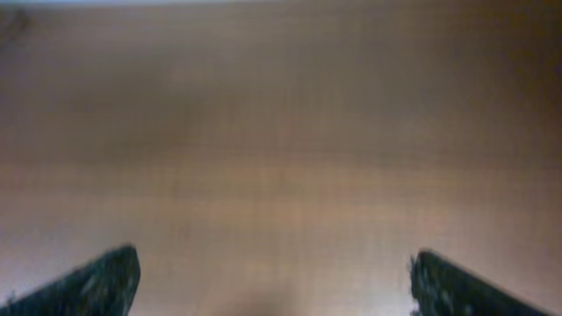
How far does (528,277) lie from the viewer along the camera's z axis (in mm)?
398

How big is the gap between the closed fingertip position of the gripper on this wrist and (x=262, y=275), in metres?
0.362

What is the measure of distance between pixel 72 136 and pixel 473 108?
28.84 inches

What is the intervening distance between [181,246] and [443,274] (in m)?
0.438

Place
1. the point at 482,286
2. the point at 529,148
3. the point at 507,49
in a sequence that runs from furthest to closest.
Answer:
the point at 507,49, the point at 529,148, the point at 482,286

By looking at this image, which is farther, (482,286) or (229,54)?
(229,54)

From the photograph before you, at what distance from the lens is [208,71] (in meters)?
0.561

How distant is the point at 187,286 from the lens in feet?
1.410

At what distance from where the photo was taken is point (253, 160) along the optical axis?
0.490 metres

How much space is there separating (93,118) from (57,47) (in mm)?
217

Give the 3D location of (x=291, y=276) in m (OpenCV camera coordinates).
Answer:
(0.020, 0.177, 0.423)

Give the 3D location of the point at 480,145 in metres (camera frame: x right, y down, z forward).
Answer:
(0.334, -0.020, 0.467)

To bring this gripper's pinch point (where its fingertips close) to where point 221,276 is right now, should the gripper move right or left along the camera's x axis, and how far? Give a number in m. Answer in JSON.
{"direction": "left", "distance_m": 0.086}

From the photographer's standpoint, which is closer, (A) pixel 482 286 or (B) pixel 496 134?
(A) pixel 482 286

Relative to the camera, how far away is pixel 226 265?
0.436 meters

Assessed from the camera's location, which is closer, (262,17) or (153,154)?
(153,154)

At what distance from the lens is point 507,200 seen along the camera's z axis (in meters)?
0.435

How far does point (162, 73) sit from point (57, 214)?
1.037 feet

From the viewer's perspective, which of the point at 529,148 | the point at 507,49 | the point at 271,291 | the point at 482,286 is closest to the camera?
the point at 482,286

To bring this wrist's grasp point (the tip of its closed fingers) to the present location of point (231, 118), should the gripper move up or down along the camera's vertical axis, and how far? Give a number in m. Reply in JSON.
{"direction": "up", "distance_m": 0.105}

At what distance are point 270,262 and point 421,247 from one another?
227mm

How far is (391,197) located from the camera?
450 mm

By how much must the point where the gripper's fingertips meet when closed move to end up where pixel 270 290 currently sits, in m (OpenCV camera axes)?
(-0.011, 0.161, 0.324)

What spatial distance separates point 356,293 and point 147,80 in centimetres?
53.6

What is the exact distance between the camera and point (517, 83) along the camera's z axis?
49.9 cm

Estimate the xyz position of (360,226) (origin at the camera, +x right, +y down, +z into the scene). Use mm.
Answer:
(126, 107, 439)

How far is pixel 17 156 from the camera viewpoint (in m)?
0.531
